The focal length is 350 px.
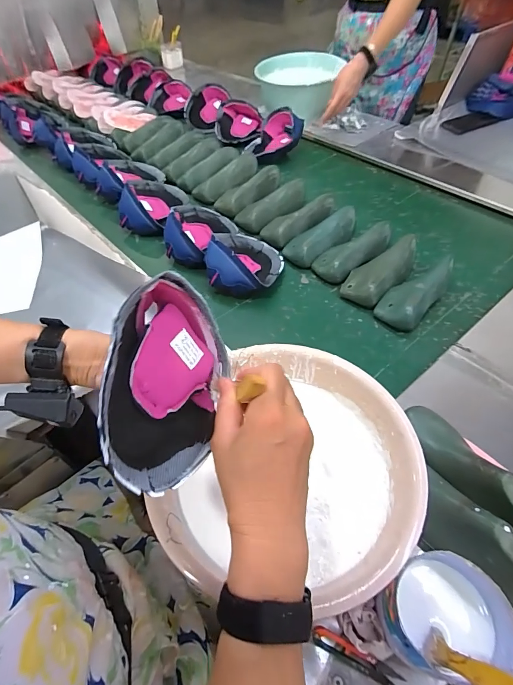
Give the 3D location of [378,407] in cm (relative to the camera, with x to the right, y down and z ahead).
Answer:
(15.1, 8.4, 44.4)

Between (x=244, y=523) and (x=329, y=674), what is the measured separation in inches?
11.02

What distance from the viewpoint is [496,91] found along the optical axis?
1287mm

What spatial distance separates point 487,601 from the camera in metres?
0.34

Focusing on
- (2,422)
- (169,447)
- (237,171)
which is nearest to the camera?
(169,447)

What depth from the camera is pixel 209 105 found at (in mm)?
1417

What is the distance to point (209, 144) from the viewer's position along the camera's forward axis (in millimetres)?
1166

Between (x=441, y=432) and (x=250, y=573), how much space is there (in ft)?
1.28

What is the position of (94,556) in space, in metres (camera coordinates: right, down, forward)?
(-0.188, 0.250, 0.374)

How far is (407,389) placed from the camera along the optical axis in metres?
0.61

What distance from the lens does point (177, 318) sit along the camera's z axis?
1.085 ft

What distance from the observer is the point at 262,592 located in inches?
8.03

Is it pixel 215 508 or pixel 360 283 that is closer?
pixel 215 508

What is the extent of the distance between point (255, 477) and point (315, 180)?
107.5cm

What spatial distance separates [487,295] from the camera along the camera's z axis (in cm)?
77.8

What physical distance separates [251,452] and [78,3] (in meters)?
2.30

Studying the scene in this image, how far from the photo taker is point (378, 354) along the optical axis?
67.9 cm

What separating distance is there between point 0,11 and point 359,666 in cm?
242.8

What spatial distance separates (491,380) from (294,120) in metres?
0.96

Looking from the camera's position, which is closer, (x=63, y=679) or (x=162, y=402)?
(x=63, y=679)

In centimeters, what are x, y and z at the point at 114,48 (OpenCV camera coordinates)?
(-76.1, -153.2, 192.9)

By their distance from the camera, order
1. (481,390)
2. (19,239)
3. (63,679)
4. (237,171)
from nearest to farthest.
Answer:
(63,679) < (481,390) < (19,239) < (237,171)

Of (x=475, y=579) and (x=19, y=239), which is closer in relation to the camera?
(x=475, y=579)
